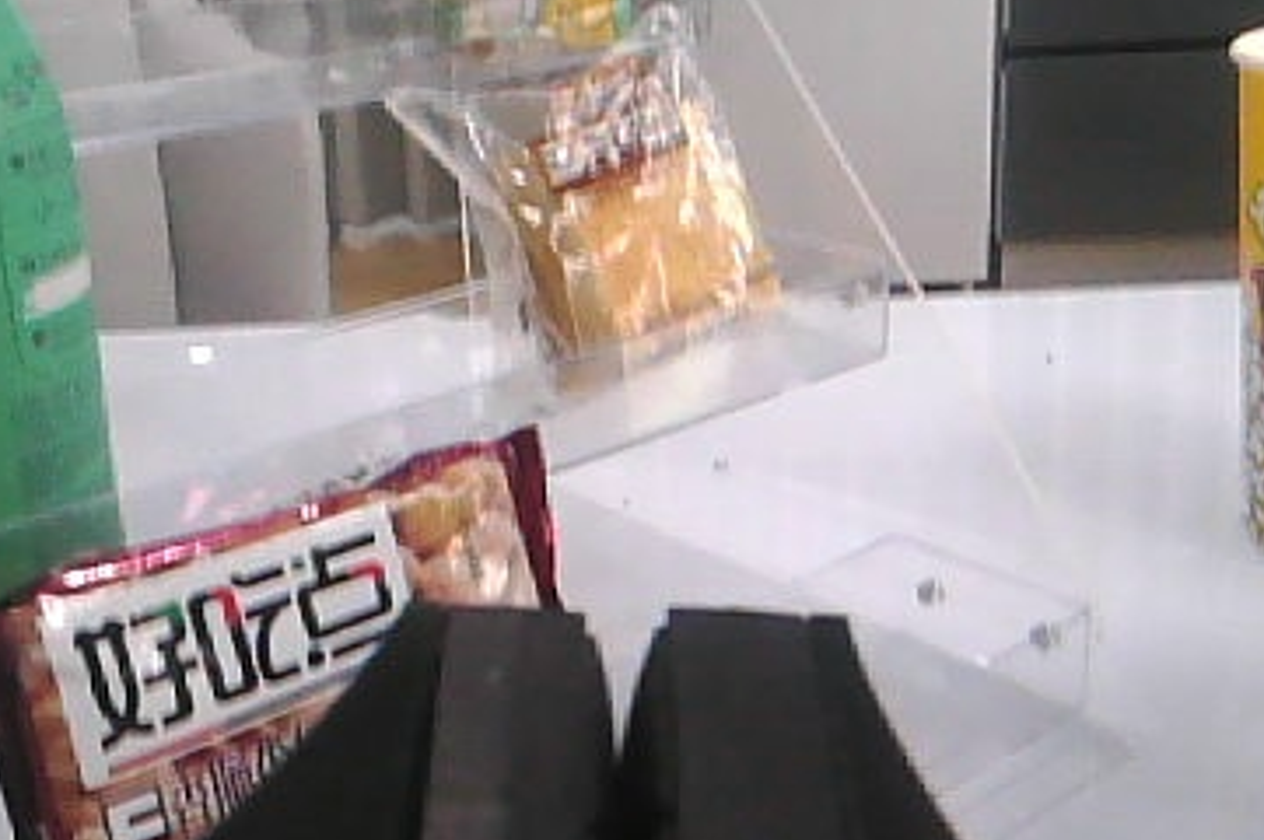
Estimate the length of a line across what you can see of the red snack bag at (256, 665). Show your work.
Real span: about 13.4 cm
Edges: (1, 780), (548, 535)
Apparent span = sqrt((548 - 1)^2 + (780 - 535)^2) = 599 px
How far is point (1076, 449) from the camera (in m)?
0.725
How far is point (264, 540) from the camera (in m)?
0.368
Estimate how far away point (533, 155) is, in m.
0.486
